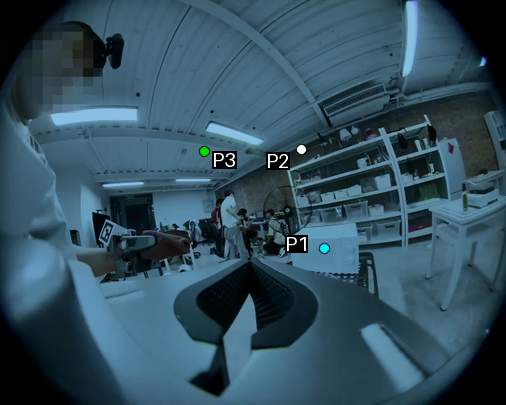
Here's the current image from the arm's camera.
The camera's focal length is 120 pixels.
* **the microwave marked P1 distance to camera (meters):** 0.64
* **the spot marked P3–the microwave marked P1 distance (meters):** 3.28
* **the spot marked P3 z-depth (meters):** 2.96
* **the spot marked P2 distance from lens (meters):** 2.87
